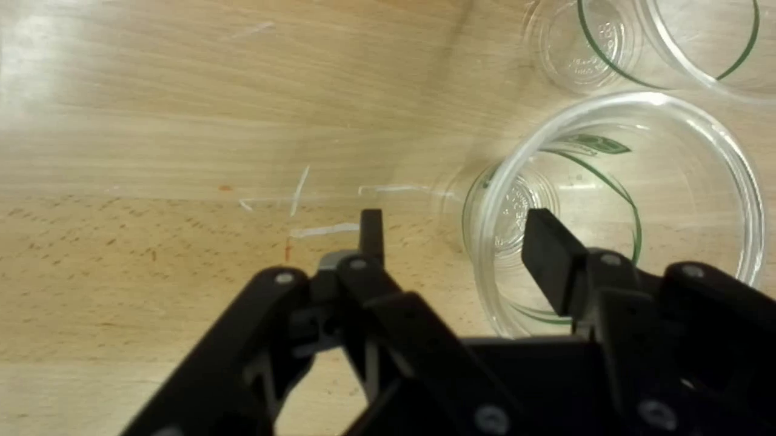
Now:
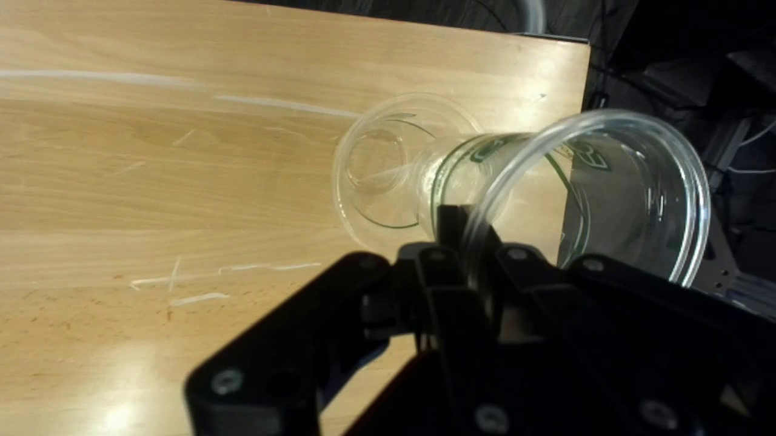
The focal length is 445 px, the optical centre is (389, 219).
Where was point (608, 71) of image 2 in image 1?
hidden
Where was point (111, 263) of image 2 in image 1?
[218, 168]
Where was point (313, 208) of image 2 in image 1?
[494, 106]
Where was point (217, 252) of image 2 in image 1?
[359, 163]
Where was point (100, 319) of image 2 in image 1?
[196, 249]
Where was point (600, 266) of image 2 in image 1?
on the gripper
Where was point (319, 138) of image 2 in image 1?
[510, 2]
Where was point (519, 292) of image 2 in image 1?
on the gripper
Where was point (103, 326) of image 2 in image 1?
[199, 260]
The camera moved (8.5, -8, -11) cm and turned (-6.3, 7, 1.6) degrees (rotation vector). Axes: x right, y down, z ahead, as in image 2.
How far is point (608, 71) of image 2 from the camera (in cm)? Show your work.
In image 1: hidden, so can't triangulate
Depth: about 132.0 cm
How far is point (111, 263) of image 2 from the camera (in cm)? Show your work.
In image 1: (218, 168)
Lens distortion: small
Without the rotation = (218, 168) rotated by (6.3, -7, -1.6) degrees = (146, 119)
Parallax in y = 119 - 263 = -144 px
Pixels from centre = 119 - 219 = -100 px
Depth = (focal length * move down - pixels from centre * move ahead) / parallax = (445 * (-8) - (-100) * (-11)) / (-144) = (-3560 - 1100) / (-144) = -4660 / (-144) = 32.4 cm
